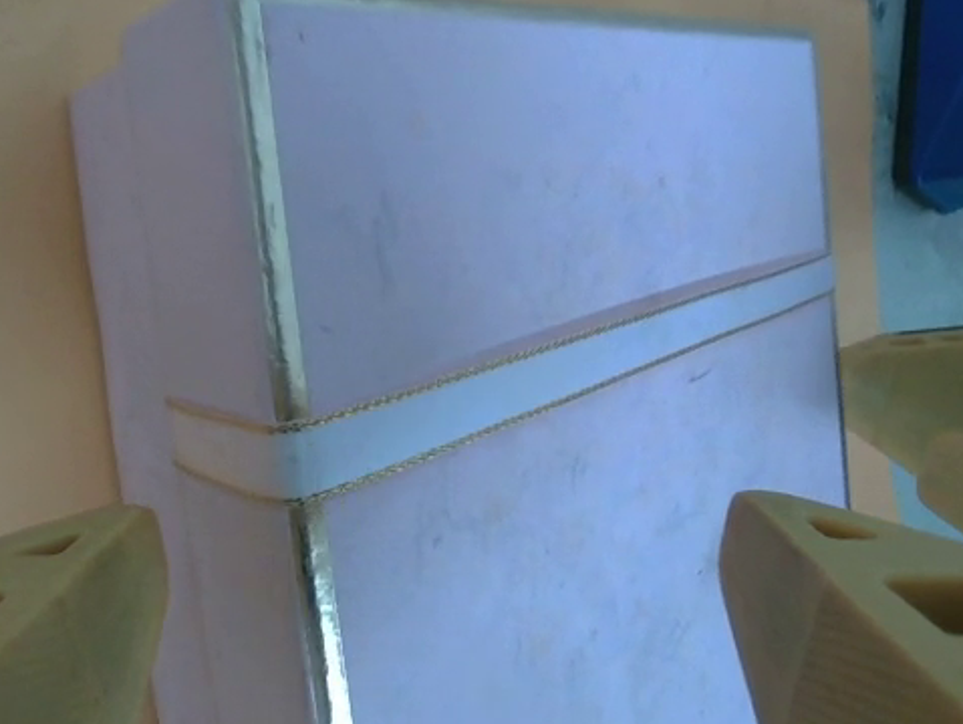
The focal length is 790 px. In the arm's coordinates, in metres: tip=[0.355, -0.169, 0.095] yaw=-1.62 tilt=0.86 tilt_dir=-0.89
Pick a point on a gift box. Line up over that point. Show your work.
Gift box: pixel (462, 281)
Where the gripper would land: (388, 516)
Gap right in the picture ≈ 0.011 m
Gap up in the picture ≈ 0.031 m
Picture right, in the arm's axes = (cos(yaw), sin(yaw)) = (cos(-1.62), sin(-1.62)) = (-0.049, -0.999)
Picture up, in the arm's axes = (-sin(yaw), cos(yaw)) = (0.999, -0.049)
Move = gap right * picture right + gap up * picture up = 0.011 * (-0.049, -0.999) + 0.031 * (0.999, -0.049) = (0.030, -0.013) m
Goal = tip + move = (0.355, -0.169) + (0.030, -0.013) = (0.385, -0.182) m
Length of the move = sqrt(0.030^2 + (-0.013)^2) = 0.033 m
Lined up before the move (within 0.02 m)? 0.033 >= 0.02, so no
